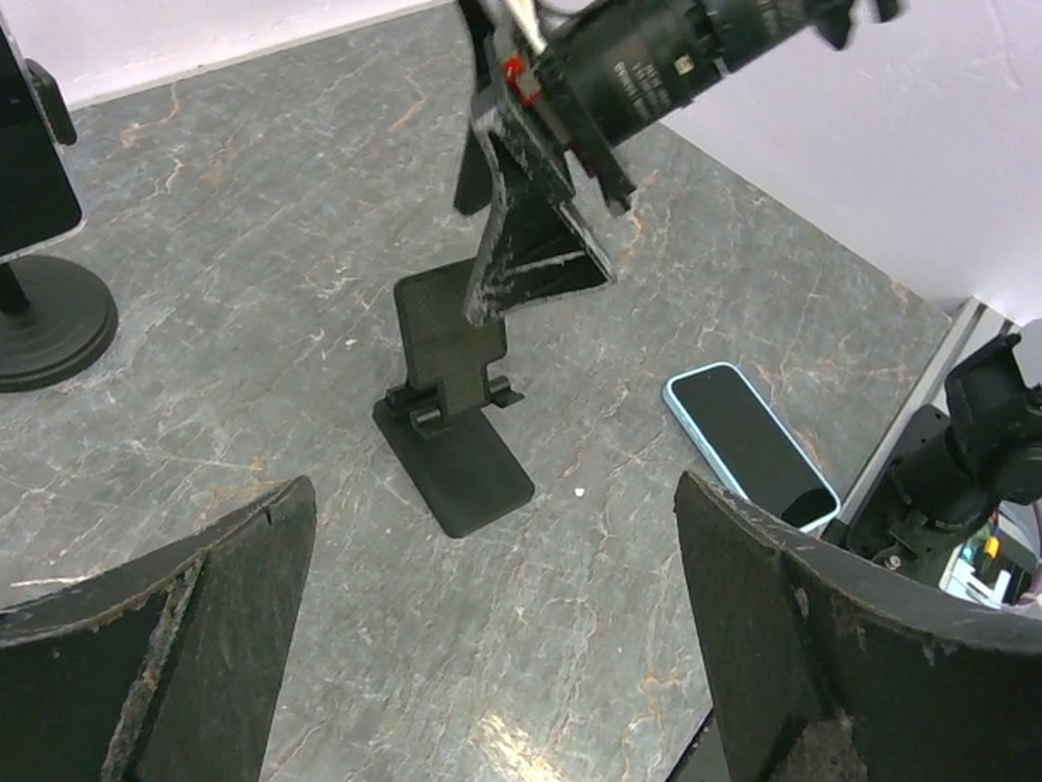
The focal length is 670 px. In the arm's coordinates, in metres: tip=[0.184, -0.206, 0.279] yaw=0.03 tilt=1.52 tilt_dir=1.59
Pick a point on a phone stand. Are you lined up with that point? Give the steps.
Phone stand: at (468, 475)
Spot straight below the gripper: (408, 735)
Offset right in the picture ≈ 0.028 m
Offset up in the picture ≈ 0.160 m
Picture right, in the arm's axes = (cos(yaw), sin(yaw)) = (cos(0.03), sin(0.03)) = (1.000, 0.030)
Picture up, in the arm's axes = (-sin(yaw), cos(yaw)) = (-0.030, 1.000)
Move = offset right × picture right + offset up × picture up = 0.028 × (1.000, 0.030) + 0.160 × (-0.030, 1.000) = (0.023, 0.161) m
Target = tip + move = (0.184, -0.206) + (0.023, 0.161) = (0.207, -0.045) m
Length of the move = √(0.023² + 0.161²) = 0.163 m
Lined up (within 0.02 m)? 0.163 ≥ 0.02, so no
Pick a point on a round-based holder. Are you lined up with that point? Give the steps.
Round-based holder: at (31, 321)
Spot straight below the gripper: (408, 735)
Offset right in the picture ≈ -0.268 m
Offset up in the picture ≈ 0.235 m
Picture right, in the arm's axes = (cos(yaw), sin(yaw)) = (cos(0.03), sin(0.03)) = (1.000, 0.030)
Picture up, in the arm's axes = (-sin(yaw), cos(yaw)) = (-0.030, 1.000)
Move = offset right × picture right + offset up × picture up = -0.268 × (1.000, 0.030) + 0.235 × (-0.030, 1.000) = (-0.275, 0.227) m
Target = tip + move = (0.184, -0.206) + (-0.275, 0.227) = (-0.091, 0.021) m
Length of the move = √((-0.275)² + 0.227²) = 0.357 m
Lined up (within 0.02 m)? 0.357 ≥ 0.02, so no
